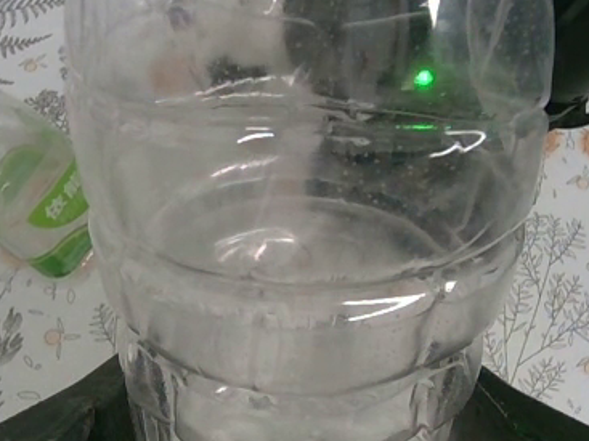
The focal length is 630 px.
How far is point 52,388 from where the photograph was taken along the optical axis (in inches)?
13.73

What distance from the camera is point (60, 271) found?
34.3 centimetres

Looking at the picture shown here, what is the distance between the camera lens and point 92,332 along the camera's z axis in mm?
361

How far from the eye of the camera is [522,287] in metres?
0.374

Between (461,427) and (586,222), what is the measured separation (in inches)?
12.62

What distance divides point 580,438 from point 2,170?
0.247m

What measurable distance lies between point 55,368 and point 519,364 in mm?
267

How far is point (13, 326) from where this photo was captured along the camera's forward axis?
14.28 inches

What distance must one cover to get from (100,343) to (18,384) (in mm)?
51

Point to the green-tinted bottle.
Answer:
[2, 165]

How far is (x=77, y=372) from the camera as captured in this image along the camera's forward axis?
1.157 feet

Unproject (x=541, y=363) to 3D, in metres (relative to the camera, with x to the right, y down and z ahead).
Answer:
(0.143, 0.083, 0.357)

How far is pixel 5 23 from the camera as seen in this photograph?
44.3 cm

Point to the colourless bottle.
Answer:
[299, 286]

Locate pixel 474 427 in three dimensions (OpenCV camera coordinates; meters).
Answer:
(0.030, 0.035, 0.103)

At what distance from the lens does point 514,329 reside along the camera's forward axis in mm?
365
